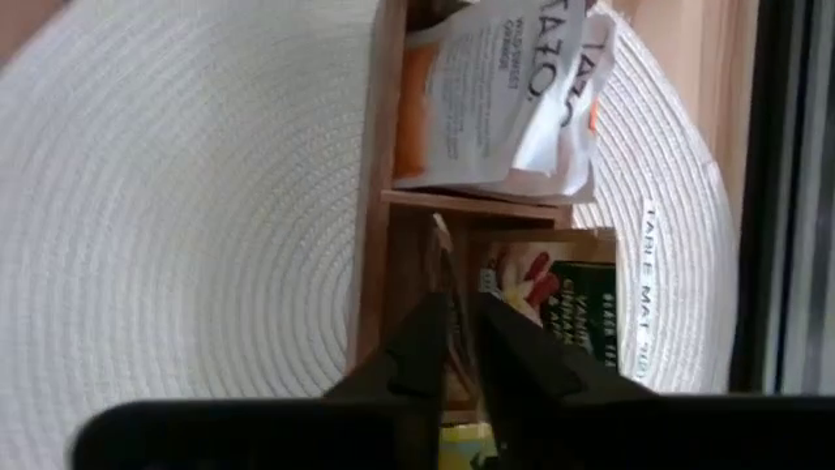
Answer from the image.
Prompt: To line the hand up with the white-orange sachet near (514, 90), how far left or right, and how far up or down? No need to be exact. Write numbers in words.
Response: one inch right, then two inches up

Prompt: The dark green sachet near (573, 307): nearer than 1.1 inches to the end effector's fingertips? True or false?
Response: false

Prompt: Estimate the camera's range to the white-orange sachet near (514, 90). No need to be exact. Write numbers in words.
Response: five inches

